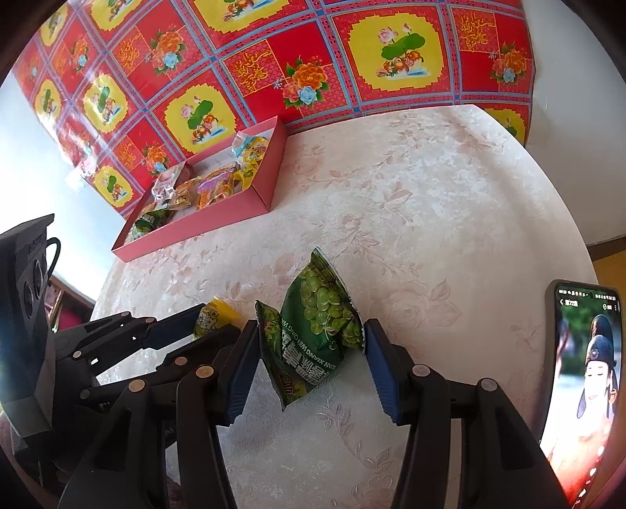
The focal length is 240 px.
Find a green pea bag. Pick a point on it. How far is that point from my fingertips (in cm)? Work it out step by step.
Where the fingertips would meet: at (315, 327), depth ≈ 12.9 cm
Green pea bag: at (305, 340), depth ≈ 10.4 cm
Ahead = object depth - fingertip depth = 10.4 - 12.9 = -2.5 cm
Right of the fingertips ≈ -0.5 cm
Down from the fingertips ≈ -0.2 cm
Straight-line distance = √(ahead² + right² + down²) = √((-2.5)² + (-0.5)² + (-0.2)²) = 2.6 cm
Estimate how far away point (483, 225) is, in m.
0.129
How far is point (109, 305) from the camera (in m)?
0.249
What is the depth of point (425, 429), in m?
0.048
